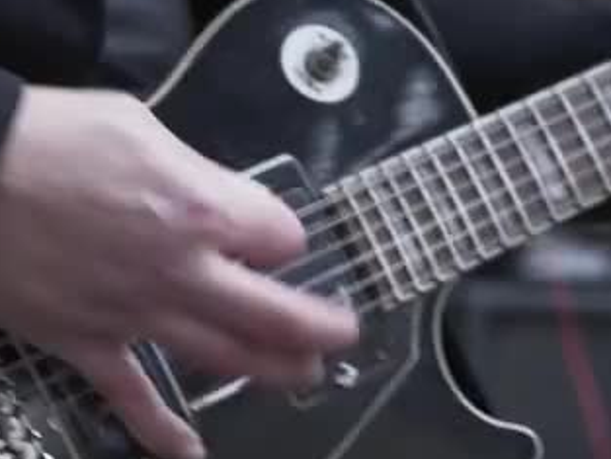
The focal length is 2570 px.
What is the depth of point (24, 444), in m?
0.940
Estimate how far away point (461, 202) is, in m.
1.032
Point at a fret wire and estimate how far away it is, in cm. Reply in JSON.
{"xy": [395, 231], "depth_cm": 102.2}
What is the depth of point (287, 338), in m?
0.934
